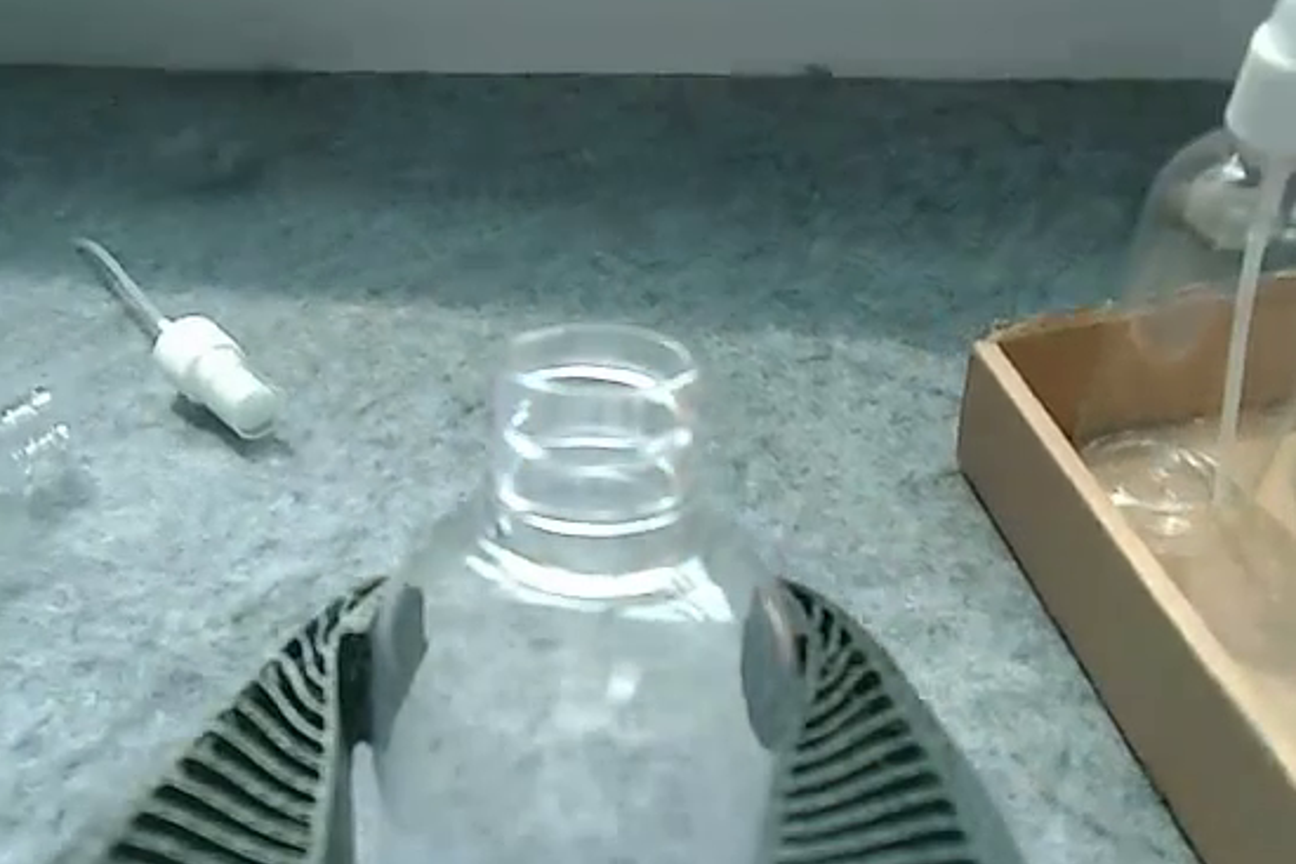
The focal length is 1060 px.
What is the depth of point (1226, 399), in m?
0.249
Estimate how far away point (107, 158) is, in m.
0.462
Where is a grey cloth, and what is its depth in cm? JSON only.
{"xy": [828, 231], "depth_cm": 37.4}
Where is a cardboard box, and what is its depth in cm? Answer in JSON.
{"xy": [1184, 639], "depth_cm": 19.9}
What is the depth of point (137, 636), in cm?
27.3
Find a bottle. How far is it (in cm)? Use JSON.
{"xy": [585, 705], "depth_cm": 10.0}
